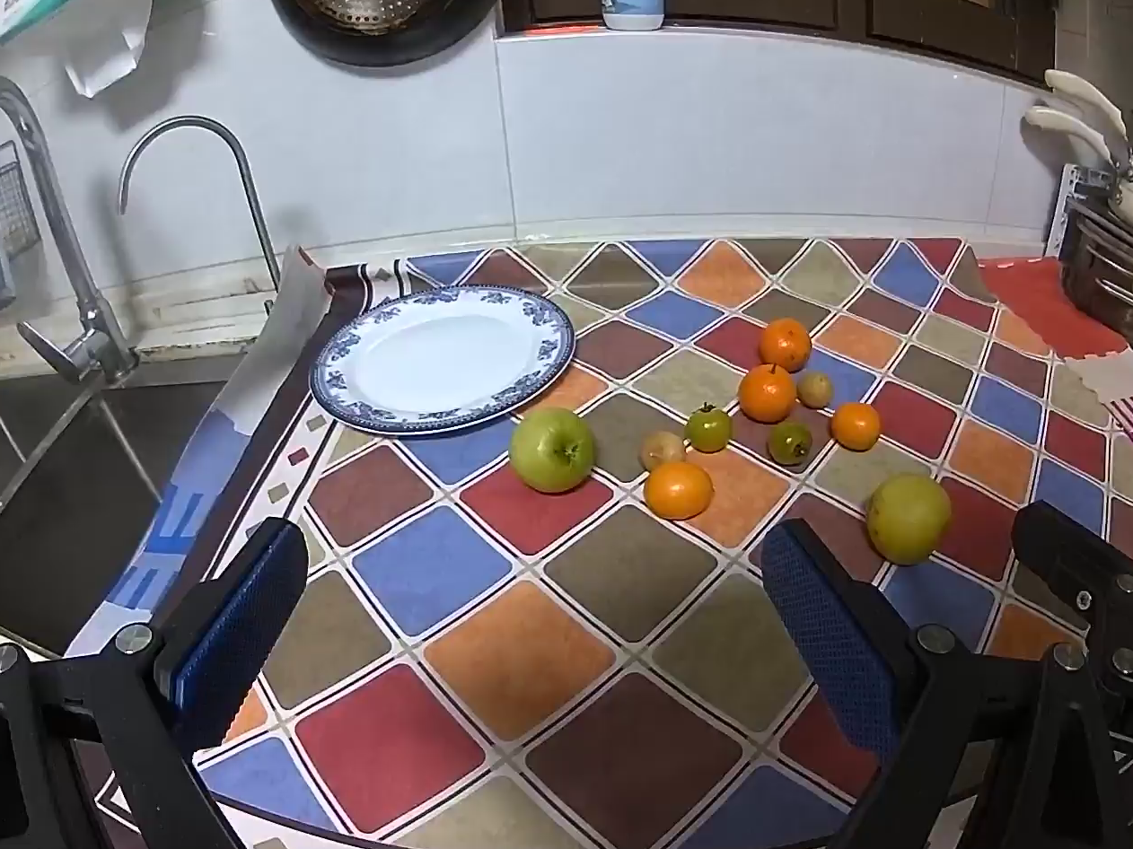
Check this for me: is the green apple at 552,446 narrower than 2 cm? Reply YES or NO.
=> NO
Within the camera frame, is the yellow-green fruit at 907,519 situated up or down from the blue-and-white plate at 452,357?
=> down
Which way along the image's horizontal axis does the green apple need to go to meet the yellow-green fruit at 907,519? Reply with left or right.
=> right
